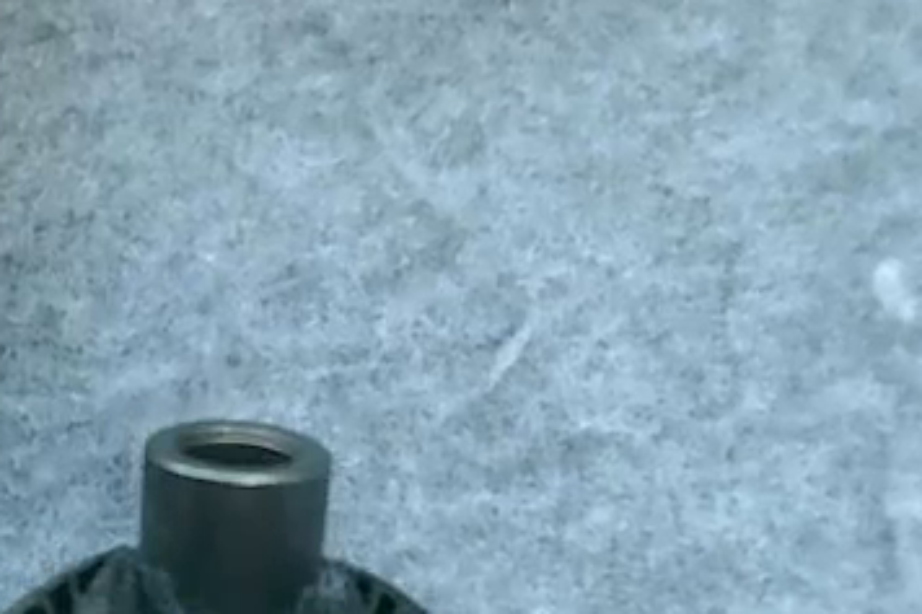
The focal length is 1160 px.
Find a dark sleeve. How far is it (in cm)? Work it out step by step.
Position in the image: (239, 506)
Endpoints: (140, 517), (323, 536)
Apparent span = √((323 - 140)² + (536 - 517)²) = 184 px
Actual span ≈ 1.8 cm
Depth = focal length × actual span / apparent span = 1160 × 1.8 / 184 = 11.3 cm
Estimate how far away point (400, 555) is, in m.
0.170
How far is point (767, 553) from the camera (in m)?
0.156
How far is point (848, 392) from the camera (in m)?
0.160
